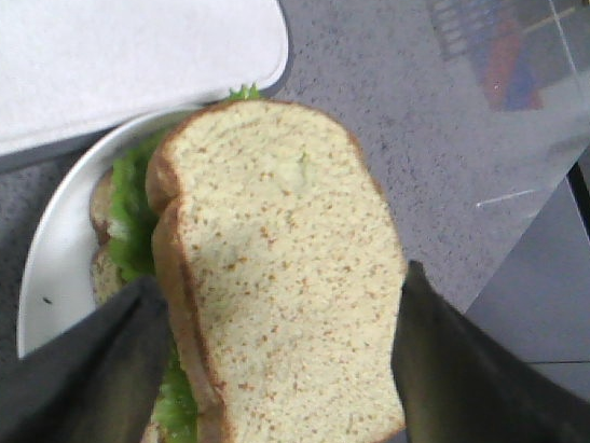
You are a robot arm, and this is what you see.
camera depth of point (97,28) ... 22 centimetres
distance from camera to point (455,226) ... 44 centimetres
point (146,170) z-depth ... 20 centimetres
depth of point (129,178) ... 20 centimetres
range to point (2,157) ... 18 centimetres
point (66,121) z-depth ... 20 centimetres
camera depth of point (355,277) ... 22 centimetres
